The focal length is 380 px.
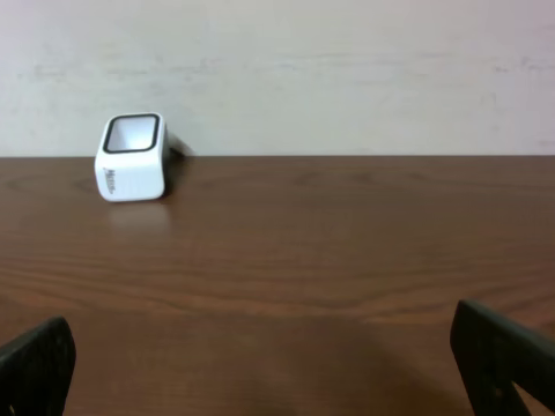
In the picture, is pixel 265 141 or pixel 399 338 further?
pixel 265 141

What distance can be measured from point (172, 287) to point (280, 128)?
0.324 m

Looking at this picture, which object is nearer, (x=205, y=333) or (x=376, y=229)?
(x=205, y=333)

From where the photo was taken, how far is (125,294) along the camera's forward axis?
1.129 ft

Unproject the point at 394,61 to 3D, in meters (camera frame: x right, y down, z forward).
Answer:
(0.161, -0.202, 0.527)

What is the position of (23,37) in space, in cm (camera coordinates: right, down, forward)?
(-38.2, -25.7, 53.4)

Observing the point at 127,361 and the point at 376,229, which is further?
the point at 376,229

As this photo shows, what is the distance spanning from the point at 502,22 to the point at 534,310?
37.3cm

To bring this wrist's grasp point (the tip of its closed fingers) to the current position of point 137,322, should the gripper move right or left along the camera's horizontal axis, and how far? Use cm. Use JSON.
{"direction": "left", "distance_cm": 11.4}

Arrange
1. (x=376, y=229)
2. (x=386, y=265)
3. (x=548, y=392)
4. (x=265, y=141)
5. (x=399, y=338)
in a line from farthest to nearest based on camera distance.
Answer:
(x=265, y=141) → (x=376, y=229) → (x=386, y=265) → (x=399, y=338) → (x=548, y=392)

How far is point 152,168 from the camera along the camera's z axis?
0.464 metres

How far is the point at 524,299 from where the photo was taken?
337 mm

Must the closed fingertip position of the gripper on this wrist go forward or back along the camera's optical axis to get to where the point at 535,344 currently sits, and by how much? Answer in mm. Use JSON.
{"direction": "back", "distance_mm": 22}

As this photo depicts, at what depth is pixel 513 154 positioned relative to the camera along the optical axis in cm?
58.7

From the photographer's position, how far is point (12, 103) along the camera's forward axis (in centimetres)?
58.8

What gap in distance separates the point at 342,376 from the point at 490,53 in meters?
0.471

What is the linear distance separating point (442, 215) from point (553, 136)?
0.264 m

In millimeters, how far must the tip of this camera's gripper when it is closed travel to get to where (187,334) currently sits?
231

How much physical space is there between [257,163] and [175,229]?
0.198 m

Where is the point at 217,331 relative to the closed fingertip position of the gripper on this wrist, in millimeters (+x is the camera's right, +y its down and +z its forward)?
(-43, 68, 213)

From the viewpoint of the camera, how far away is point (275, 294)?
0.344 metres

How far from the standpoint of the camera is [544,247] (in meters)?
0.399

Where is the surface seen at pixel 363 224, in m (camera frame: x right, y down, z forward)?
(0.098, 0.019, 0.438)

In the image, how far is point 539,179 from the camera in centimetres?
52.7

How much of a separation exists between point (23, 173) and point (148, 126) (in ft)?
0.810

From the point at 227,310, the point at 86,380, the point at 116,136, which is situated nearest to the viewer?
the point at 86,380

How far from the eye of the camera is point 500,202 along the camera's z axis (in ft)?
1.559
